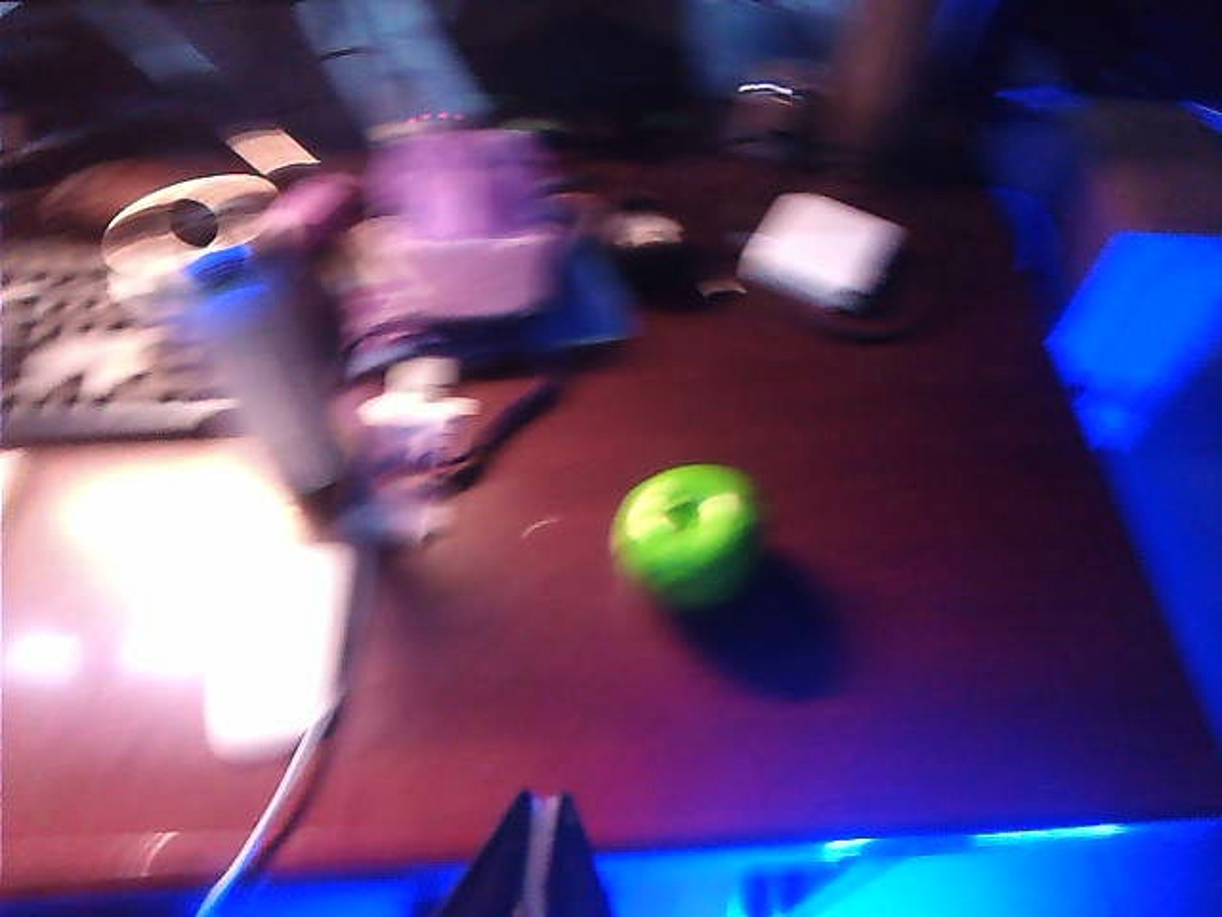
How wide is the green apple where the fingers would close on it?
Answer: To fit around the green apple, the fingers should spread 0.082 m.
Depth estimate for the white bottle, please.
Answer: From where the picture was taken, the white bottle is about 0.468 m away.
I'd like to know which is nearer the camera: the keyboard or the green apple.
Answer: Comparing the keyboard and the green apple, the smaller distance from the camera belongs to the green apple.
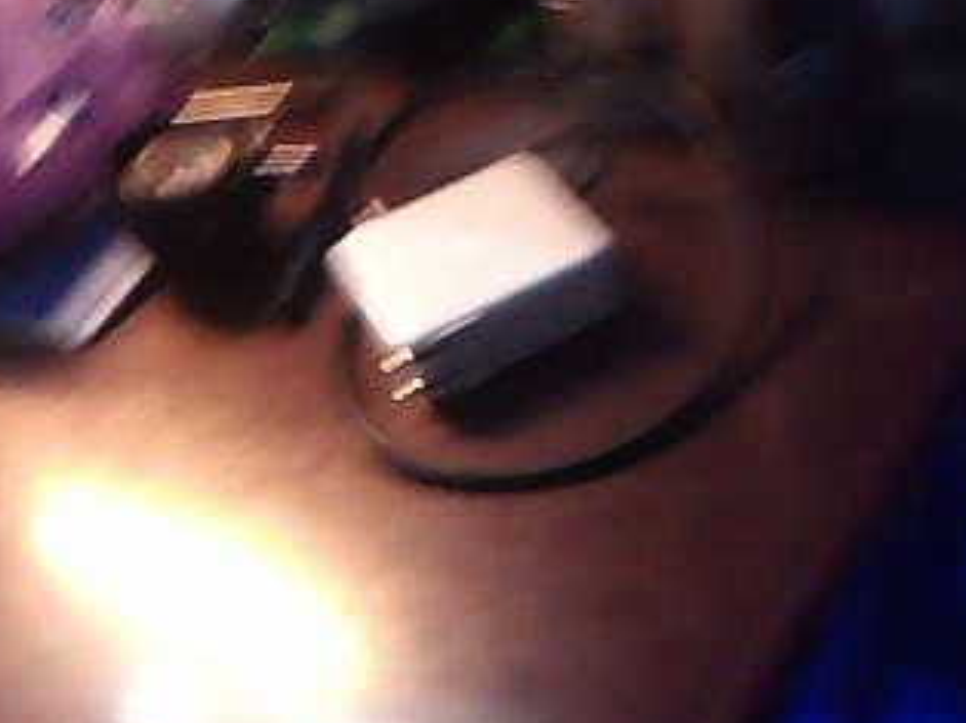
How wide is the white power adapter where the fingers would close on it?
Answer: To fit around the white power adapter, the fingers should spread 0.087 m.
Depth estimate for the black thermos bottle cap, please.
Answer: From where the picture was taken, the black thermos bottle cap is about 0.541 m away.
